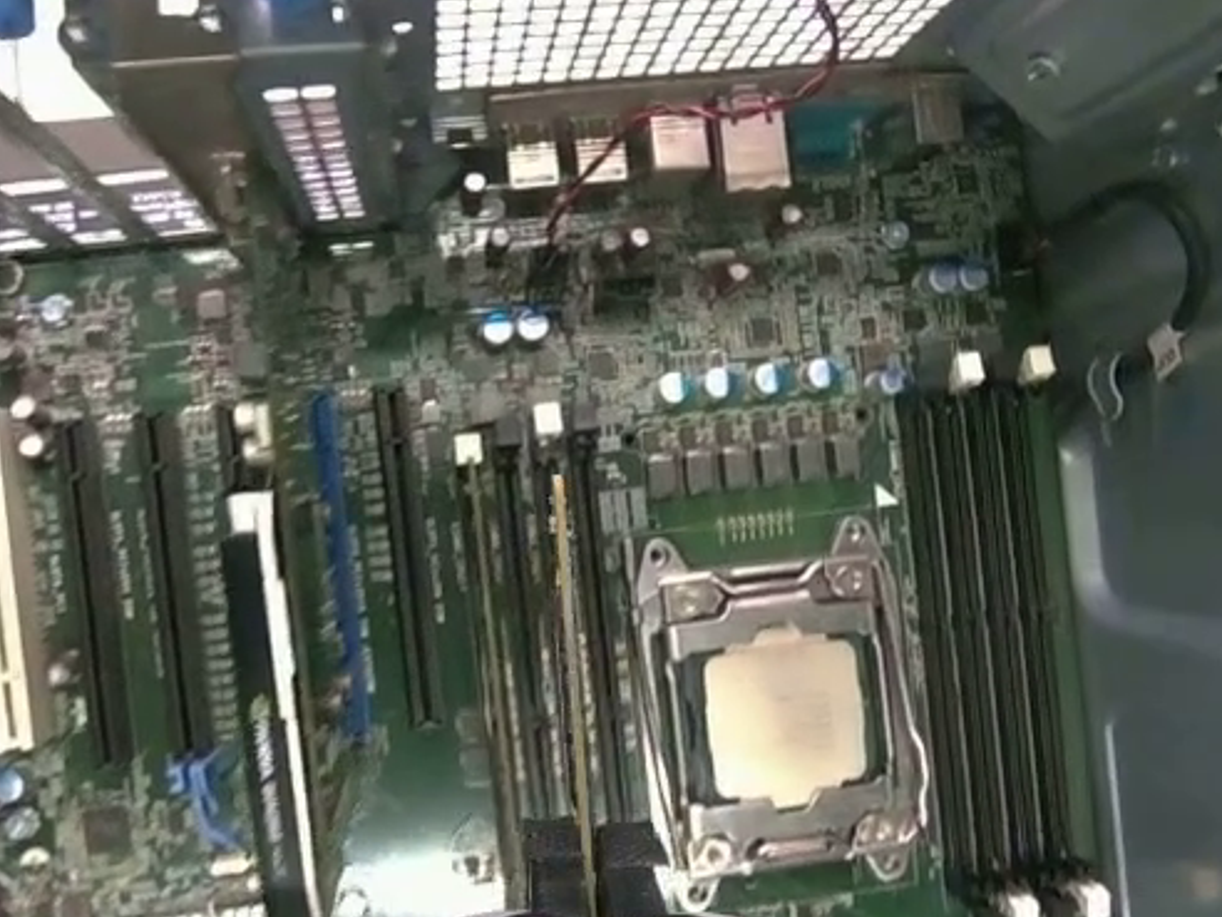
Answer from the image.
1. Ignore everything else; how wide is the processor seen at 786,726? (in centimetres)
Probably around 4.5 centimetres.
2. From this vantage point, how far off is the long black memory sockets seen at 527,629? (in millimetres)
Estimated at 267 millimetres.
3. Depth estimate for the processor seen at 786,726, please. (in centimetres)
Maybe 26.7 centimetres.
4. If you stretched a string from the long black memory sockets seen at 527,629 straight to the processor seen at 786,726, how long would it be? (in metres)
I'd say 0.075 metres.
